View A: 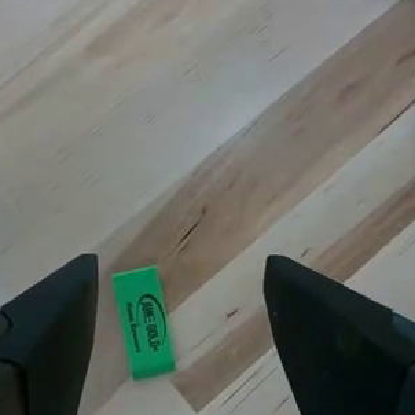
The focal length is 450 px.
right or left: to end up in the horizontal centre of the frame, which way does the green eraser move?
right

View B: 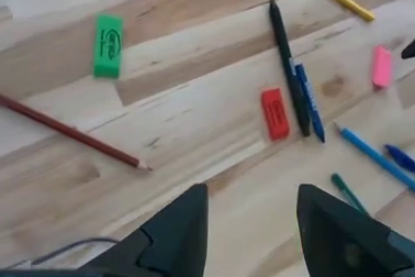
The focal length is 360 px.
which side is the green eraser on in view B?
left

